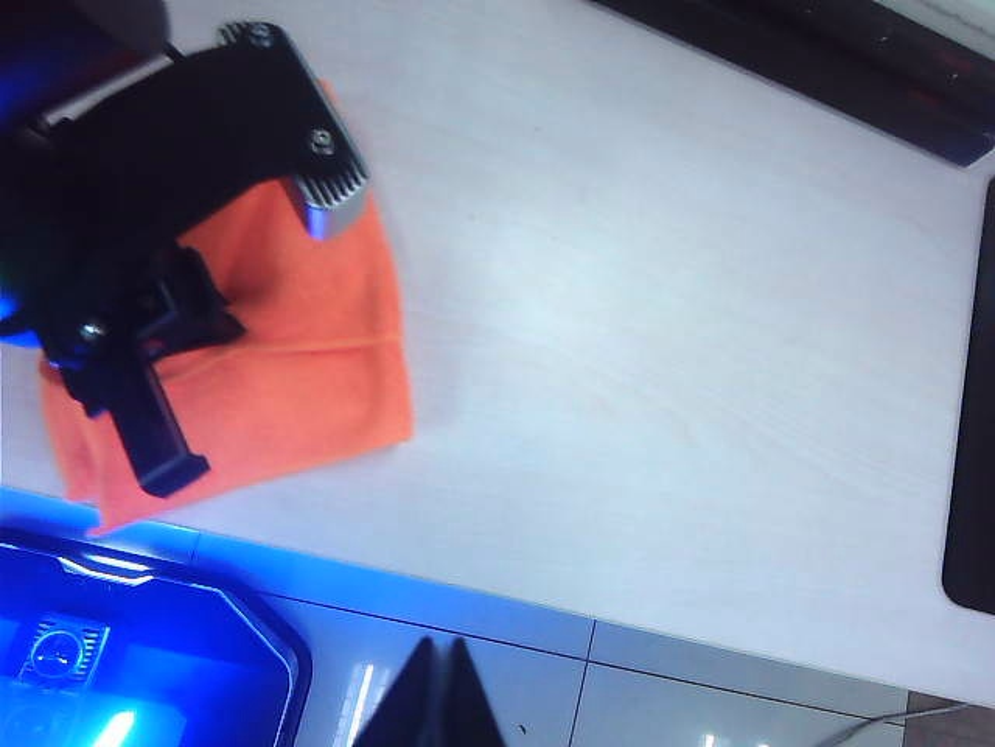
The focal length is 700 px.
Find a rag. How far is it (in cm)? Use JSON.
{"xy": [311, 374], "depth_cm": 32.7}
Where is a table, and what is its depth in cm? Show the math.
Position in the image: (655, 312)
Edges: (527, 599), (653, 34)
Apparent size = √((653 - 527)² + (599 - 34)²) = 579 px
Physical size ≈ 31.6 cm
Distance from the camera = focal length × physical size / apparent size = 700 × 31.6 / 579 = 38.2 cm
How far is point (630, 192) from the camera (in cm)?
38.7
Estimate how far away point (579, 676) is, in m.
1.118
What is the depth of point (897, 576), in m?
0.401
